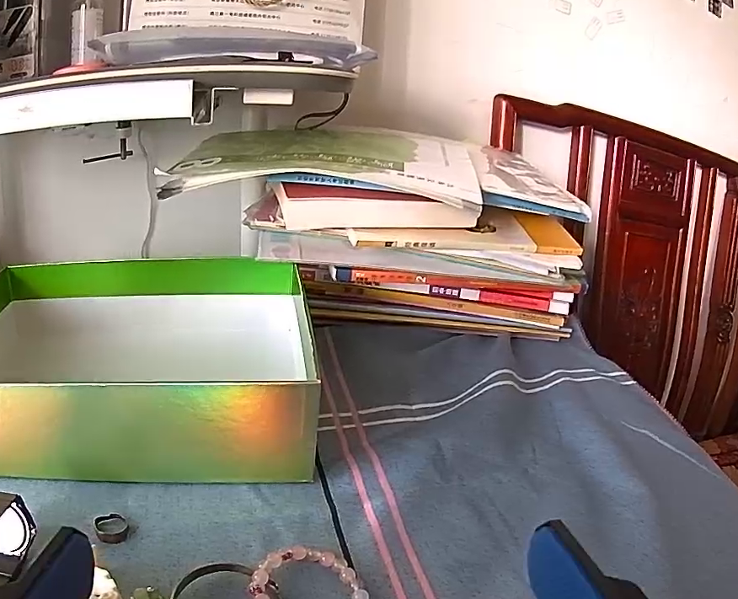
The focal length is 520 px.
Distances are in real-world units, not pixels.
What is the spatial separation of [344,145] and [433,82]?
10.65 inches

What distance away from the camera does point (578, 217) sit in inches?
17.44

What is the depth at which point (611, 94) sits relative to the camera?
721 millimetres

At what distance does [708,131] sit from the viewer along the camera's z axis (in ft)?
2.59

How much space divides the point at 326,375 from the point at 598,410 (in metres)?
0.23

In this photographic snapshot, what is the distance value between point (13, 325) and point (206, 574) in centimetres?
31.9

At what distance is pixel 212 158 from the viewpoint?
1.390ft

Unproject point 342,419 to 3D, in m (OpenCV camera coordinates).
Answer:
(-0.018, 0.085, 0.361)

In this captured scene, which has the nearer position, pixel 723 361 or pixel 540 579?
pixel 540 579

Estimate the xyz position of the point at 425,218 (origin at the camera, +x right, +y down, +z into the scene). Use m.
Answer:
(0.049, -0.070, 0.443)

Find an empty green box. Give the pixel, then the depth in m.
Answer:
[105,428], 0.254 m

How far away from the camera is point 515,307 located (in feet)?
1.64

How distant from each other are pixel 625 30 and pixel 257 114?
60.5 cm

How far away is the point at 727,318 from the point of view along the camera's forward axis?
2.975 feet

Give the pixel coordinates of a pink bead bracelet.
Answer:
[312,592]

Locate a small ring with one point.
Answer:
(111,526)

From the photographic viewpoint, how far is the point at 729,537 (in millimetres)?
271

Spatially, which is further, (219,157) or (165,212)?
(165,212)

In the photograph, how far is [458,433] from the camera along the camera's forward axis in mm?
349

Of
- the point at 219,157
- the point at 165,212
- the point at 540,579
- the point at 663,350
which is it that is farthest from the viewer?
the point at 663,350
